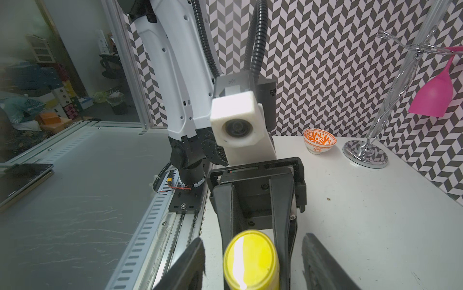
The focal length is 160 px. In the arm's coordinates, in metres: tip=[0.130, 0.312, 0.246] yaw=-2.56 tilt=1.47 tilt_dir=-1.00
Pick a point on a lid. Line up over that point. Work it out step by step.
Lid: pixel (250, 256)
Where the gripper would land: (245, 244)
Offset right in the image ≈ 0.003 m
Offset up in the image ≈ -0.006 m
Image right, in the arm's axes = (cos(yaw), sin(yaw)) = (cos(-2.56), sin(-2.56)) = (-0.836, -0.549)
Image up, in the arm's axes = (-sin(yaw), cos(yaw)) = (0.549, -0.836)
Move = offset right * image right + offset up * image up = 0.003 * (-0.836, -0.549) + (-0.006) * (0.549, -0.836) = (-0.006, 0.003) m
Target = tip + move = (0.130, 0.312) + (-0.006, 0.003) = (0.124, 0.315) m
Distance to move = sqrt((-0.006)^2 + 0.003^2) = 0.007 m
Lined up to begin with (within 0.02 m)? 0.007 < 0.02, so yes
